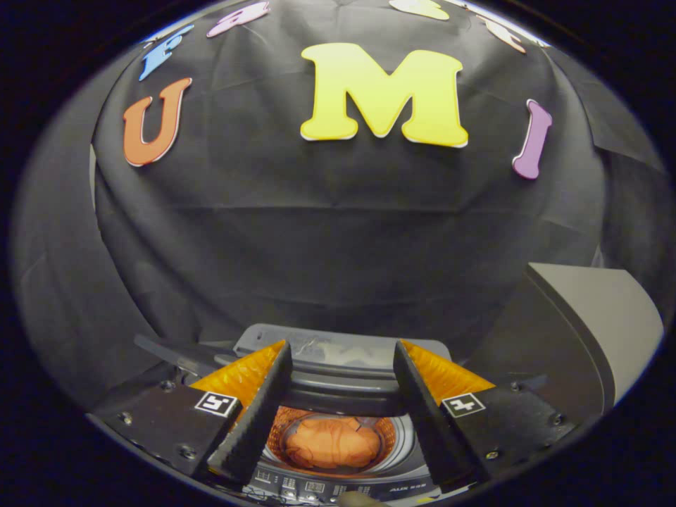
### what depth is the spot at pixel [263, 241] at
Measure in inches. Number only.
21.4

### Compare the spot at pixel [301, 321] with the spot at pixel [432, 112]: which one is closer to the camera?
spot at pixel [432, 112]

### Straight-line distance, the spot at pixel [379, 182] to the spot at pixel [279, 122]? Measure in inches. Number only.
10.5

